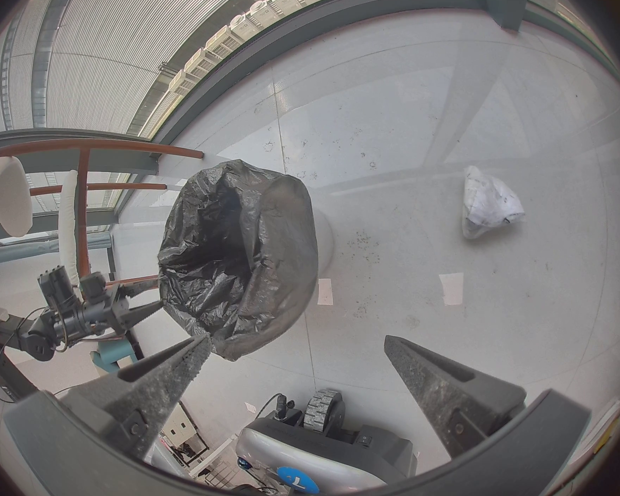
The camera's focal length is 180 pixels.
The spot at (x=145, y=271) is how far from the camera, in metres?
0.957 m.

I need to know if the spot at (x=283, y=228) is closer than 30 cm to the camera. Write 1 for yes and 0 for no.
1

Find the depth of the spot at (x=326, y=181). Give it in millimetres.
365 mm.

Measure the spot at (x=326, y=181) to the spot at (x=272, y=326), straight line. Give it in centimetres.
29.9 cm.

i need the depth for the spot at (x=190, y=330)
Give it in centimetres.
20.8 cm.

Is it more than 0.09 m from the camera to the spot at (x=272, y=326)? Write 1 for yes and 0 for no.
1

